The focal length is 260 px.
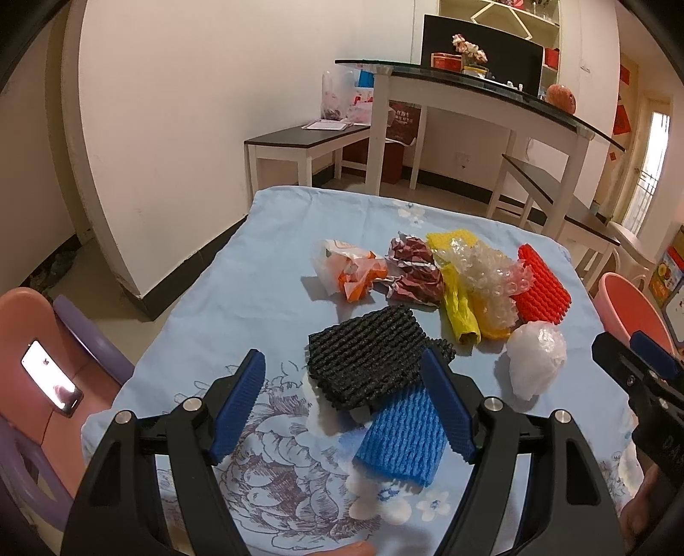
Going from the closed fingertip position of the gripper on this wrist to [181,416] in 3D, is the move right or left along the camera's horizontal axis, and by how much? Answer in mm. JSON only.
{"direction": "left", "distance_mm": 50}

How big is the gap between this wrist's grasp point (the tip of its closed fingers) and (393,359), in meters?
0.061

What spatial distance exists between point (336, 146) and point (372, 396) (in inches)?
44.09

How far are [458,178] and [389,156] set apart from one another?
536 mm

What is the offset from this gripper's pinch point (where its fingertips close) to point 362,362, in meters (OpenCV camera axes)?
(0.014, 0.022, 0.047)

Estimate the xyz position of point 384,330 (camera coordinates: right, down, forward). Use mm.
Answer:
(33, 39, 203)

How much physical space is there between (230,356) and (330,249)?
12.9 cm

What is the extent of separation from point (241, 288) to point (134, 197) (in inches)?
26.18

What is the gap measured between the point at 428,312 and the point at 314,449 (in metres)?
0.162

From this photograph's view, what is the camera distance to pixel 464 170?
1.640m

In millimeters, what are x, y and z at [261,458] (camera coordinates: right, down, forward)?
(-53, 116, 138)

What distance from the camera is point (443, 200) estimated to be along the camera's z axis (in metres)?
1.625

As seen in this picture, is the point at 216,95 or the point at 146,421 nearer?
the point at 146,421

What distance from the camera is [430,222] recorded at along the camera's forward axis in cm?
36.3

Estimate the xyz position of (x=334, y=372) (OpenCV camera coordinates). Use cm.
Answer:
(-0.6, 6.2, 17.2)

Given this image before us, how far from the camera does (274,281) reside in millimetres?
263

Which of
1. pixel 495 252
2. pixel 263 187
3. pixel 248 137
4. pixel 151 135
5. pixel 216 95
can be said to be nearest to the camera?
pixel 495 252

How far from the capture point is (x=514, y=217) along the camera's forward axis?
5.015 feet

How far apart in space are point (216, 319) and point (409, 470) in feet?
0.655

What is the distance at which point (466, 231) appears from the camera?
34.3 centimetres

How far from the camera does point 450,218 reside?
0.367 meters

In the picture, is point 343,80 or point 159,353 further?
point 343,80

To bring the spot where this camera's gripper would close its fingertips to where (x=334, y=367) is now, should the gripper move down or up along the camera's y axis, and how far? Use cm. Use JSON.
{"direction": "down", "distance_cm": 2.5}

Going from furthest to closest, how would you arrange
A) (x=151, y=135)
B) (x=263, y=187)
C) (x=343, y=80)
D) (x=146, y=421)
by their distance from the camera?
(x=343, y=80), (x=263, y=187), (x=151, y=135), (x=146, y=421)

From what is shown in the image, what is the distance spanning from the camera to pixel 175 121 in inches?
23.45

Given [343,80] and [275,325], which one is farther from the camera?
[343,80]

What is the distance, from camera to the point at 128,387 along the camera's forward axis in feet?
0.477
